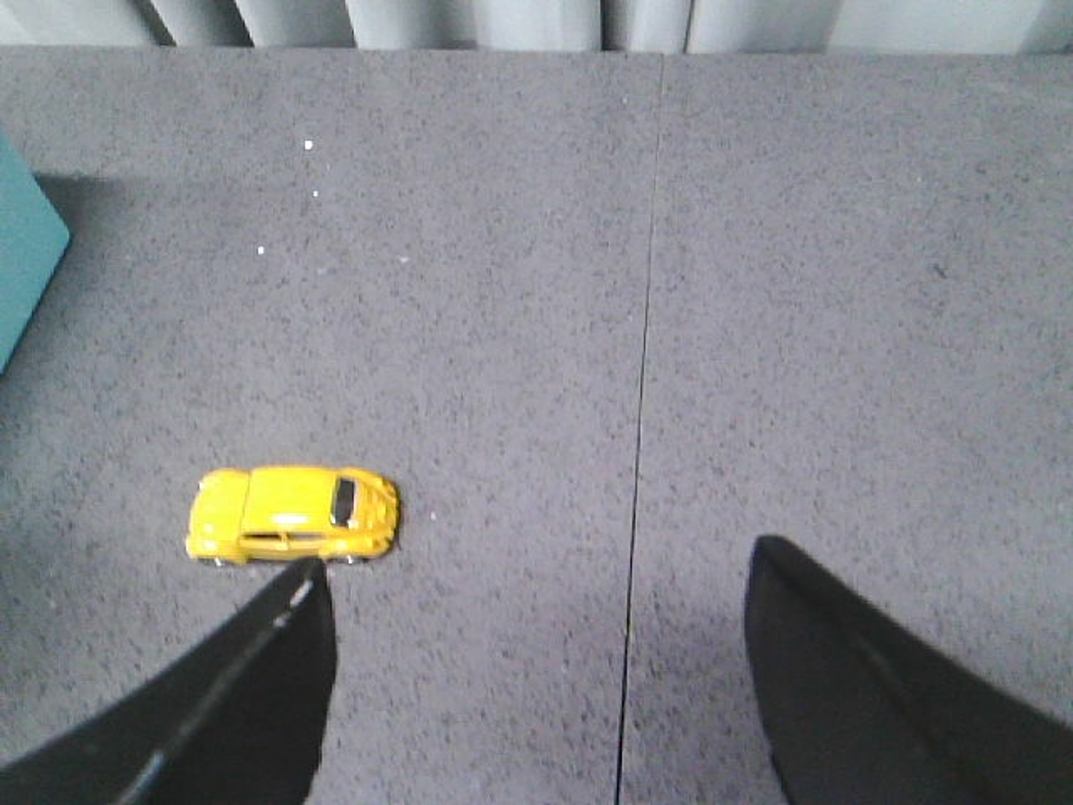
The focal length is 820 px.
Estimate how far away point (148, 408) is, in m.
0.480
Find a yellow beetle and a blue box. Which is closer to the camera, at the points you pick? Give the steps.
Yellow beetle: pixel (294, 515), depth ≈ 40.2 cm
Blue box: pixel (25, 269), depth ≈ 50.4 cm
Depths: 40.2 < 50.4
Closer to the camera: yellow beetle
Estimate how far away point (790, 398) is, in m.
0.453
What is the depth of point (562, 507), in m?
0.431
